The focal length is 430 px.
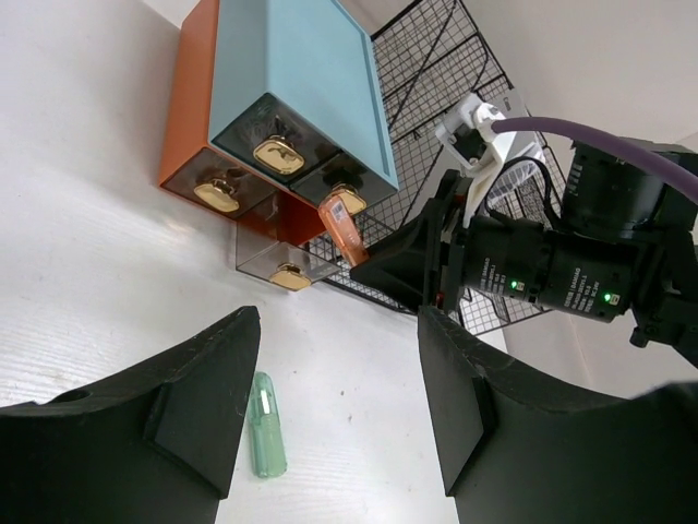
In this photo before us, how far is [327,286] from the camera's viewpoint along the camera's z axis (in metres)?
0.51

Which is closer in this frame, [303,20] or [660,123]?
[303,20]

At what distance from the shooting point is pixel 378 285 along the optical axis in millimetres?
367

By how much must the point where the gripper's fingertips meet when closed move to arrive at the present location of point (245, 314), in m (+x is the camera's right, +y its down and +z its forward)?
(-0.028, -0.001, -0.014)

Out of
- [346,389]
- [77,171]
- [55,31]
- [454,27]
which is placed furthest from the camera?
[454,27]

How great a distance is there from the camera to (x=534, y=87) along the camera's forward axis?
74.3 centimetres

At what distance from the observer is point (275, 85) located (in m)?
0.30

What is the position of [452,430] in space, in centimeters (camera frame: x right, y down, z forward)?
(2.3, 3.7, 9.8)

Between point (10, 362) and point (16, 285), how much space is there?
48mm

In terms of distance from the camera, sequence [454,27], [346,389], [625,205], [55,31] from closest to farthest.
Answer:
[625,205] → [55,31] → [346,389] → [454,27]

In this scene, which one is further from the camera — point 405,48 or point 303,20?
point 405,48

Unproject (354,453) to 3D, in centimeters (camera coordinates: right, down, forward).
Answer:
(0.3, 19.1, 43.8)

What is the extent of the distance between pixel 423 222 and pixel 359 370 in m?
0.25

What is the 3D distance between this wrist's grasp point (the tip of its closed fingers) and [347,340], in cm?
35.6

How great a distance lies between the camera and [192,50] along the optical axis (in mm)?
417

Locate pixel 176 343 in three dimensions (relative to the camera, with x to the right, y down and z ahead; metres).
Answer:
(-0.136, 0.058, 0.329)

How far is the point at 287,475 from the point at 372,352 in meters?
0.20

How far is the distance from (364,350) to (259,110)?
314 millimetres

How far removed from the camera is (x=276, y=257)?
15.19 inches

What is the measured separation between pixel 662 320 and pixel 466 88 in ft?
1.79

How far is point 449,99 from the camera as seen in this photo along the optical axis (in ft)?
2.28

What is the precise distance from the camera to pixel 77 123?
331 mm

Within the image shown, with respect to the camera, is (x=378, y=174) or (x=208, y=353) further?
(x=378, y=174)

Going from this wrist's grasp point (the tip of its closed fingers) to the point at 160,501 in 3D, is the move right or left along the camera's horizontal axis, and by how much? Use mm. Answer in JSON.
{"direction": "left", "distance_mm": 29}

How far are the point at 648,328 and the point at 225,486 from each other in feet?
0.85

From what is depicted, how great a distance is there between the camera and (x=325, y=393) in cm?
43.8

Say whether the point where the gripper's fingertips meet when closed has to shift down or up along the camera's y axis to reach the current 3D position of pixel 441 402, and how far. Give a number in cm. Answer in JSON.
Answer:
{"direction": "down", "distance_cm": 1.8}
